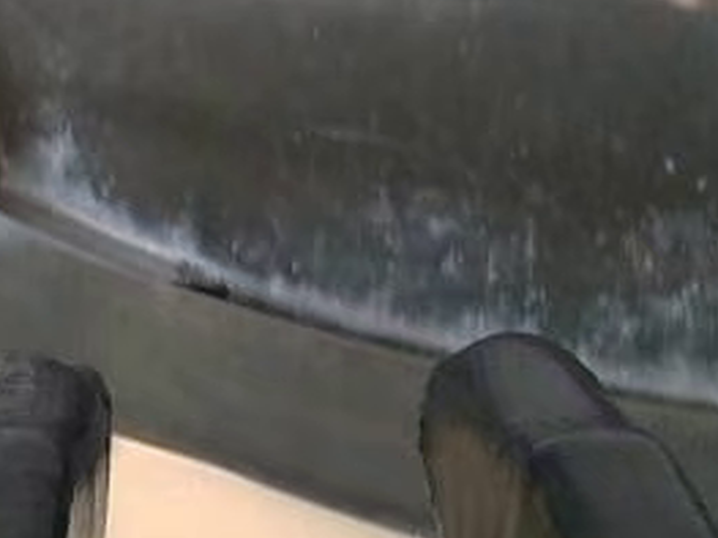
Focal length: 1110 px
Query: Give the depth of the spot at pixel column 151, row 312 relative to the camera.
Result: 0.305 meters
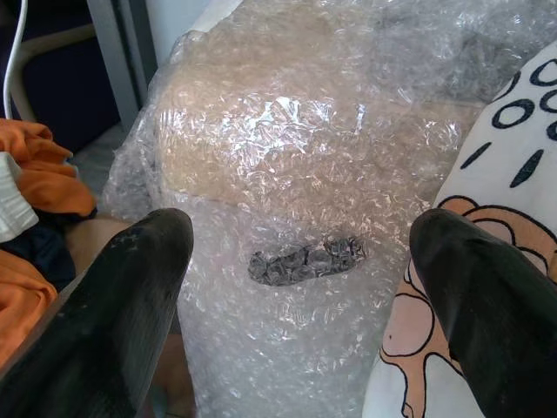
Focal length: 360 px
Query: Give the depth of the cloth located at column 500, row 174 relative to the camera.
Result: 0.114 meters
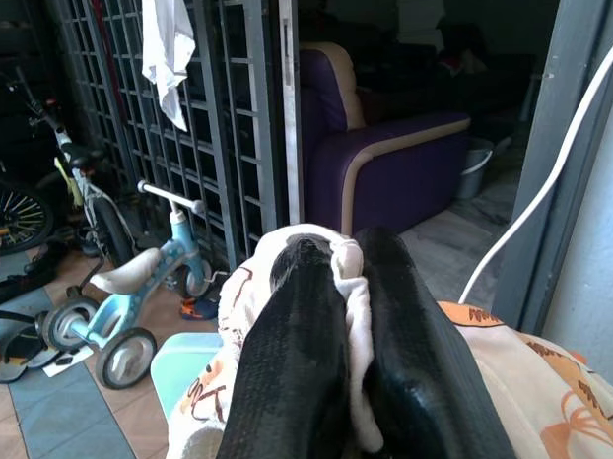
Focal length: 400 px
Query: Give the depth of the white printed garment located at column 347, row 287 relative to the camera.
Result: 0.070 meters
